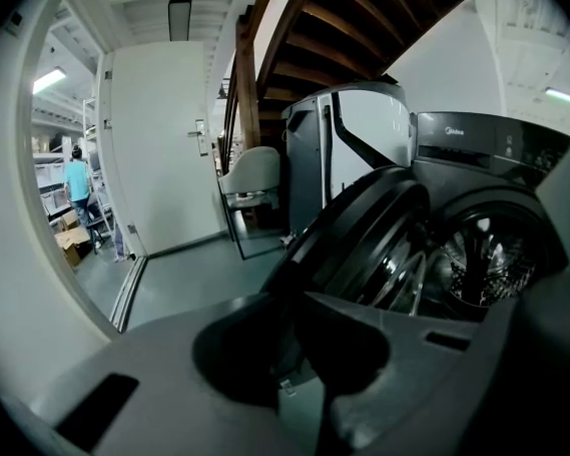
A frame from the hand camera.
[request] Which has the larger depth value, the spot at pixel (299, 124) or the spot at pixel (189, 182)?
[reply] spot at pixel (189, 182)
[request] The spot at pixel (274, 194) — depth? [meters] Number only.
[reply] 1.062
[request] Which of these is closer to the viewer: the spot at pixel (256, 116) or the spot at pixel (289, 195)?
[reply] spot at pixel (289, 195)
[request] What distance separates the spot at pixel (246, 123) from the spot at pixel (147, 239)? [meters] Number only.
[reply] 1.449
[request] Need depth of the spot at pixel (246, 123) from the camera. [meters] Number only.
[reply] 1.211
[request] How far back from the lens is the spot at pixel (147, 239)? [meters] Number only.
[reply] 1.157
